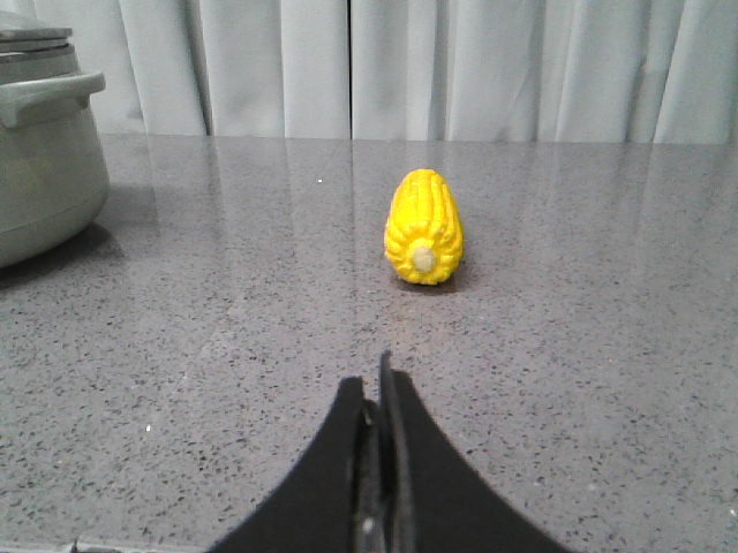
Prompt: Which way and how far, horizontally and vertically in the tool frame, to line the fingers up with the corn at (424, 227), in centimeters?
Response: right: 3.1 cm, down: 2.8 cm

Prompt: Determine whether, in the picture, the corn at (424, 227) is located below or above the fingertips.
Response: above

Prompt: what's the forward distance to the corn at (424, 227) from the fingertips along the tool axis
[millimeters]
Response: 226 mm

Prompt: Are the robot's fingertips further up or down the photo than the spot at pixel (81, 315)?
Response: down

